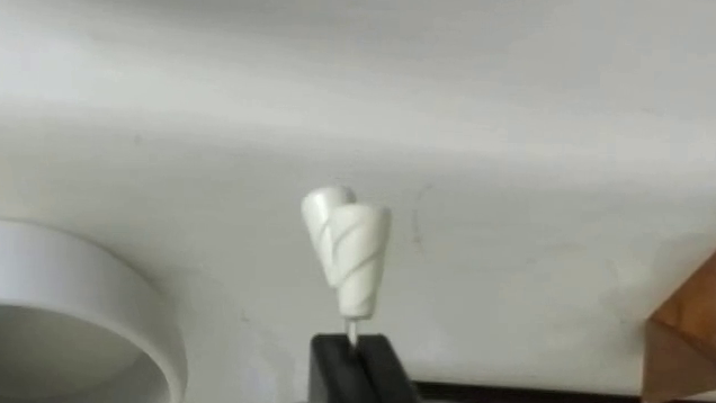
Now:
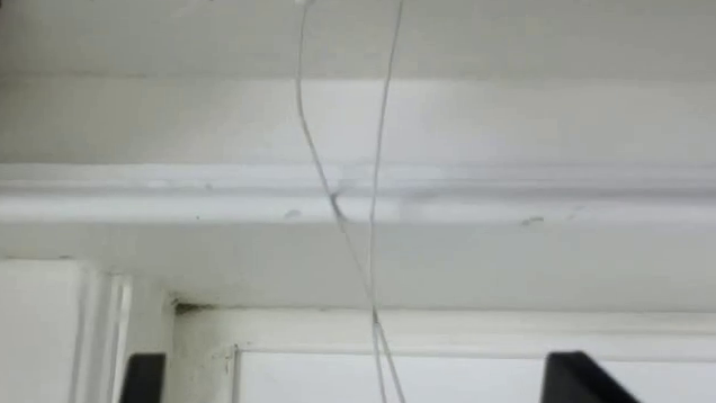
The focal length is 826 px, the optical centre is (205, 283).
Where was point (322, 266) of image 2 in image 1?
out of view
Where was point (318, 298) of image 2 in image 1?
out of view
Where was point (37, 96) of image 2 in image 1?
out of view
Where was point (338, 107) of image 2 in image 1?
out of view
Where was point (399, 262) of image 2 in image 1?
out of view
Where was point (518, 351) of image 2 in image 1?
out of view
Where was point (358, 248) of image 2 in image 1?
out of view
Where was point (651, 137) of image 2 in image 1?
out of view
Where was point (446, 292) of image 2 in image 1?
out of view
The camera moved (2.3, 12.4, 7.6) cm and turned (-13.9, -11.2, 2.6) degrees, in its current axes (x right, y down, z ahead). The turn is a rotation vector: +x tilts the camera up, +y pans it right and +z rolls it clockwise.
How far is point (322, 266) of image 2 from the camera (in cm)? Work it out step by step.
In image 1: out of view, so can't triangulate
Estimated depth: about 30.7 cm
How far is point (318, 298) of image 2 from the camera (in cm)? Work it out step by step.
In image 1: out of view, so can't triangulate
Estimated depth: about 33.6 cm
